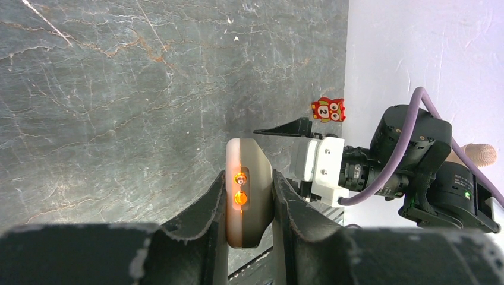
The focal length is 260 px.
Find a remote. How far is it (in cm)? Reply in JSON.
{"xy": [256, 155], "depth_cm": 11.7}
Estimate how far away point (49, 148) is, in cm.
19.6
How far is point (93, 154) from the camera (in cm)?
22.1
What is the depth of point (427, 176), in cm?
27.5
